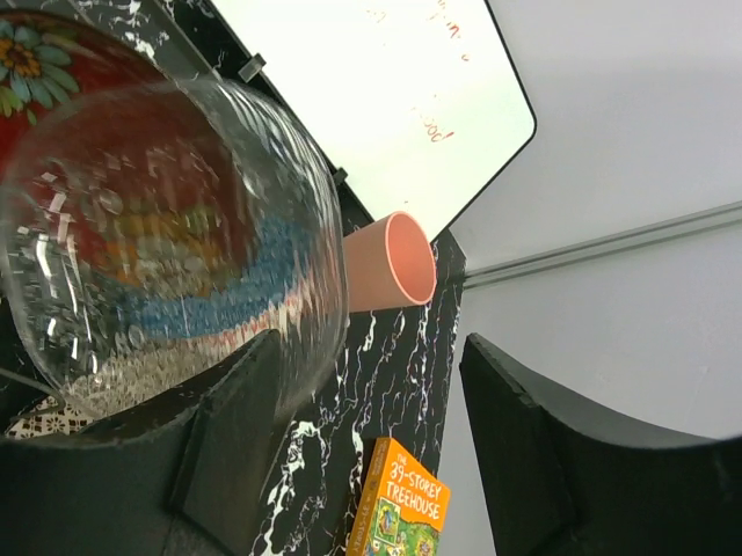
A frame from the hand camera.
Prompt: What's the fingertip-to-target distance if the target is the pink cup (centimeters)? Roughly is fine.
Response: 31cm

